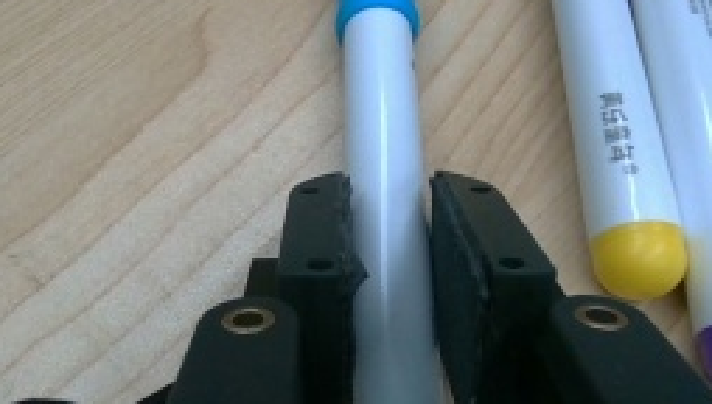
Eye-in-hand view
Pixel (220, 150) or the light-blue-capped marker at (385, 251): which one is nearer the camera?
the light-blue-capped marker at (385, 251)
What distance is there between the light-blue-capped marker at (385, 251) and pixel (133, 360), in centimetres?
roughly 4.8 cm
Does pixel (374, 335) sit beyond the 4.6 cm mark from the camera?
yes
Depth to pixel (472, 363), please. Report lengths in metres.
roughly 0.078 m
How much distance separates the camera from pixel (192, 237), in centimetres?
roughly 11.6 cm
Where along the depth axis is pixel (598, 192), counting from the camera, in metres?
roughly 0.107 m
